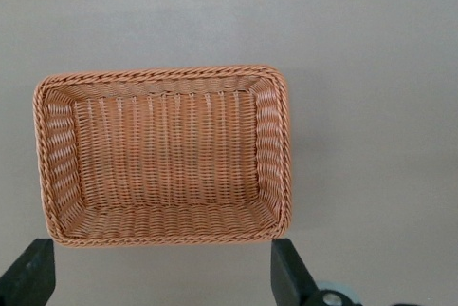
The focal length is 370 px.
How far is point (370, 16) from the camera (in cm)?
53.3
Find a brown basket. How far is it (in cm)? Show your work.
Pixel: (157, 156)
Opposite edges: (39, 162), (288, 151)
Span in pixels = √((288 − 39)² + (162 − 151)²) = 249 px
Actual span ≈ 33.8 cm
Distance = focal length × actual span / span in pixels = 370 × 33.8 / 249 = 50.2 cm
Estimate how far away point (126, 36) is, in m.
0.544
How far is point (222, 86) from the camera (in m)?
0.526
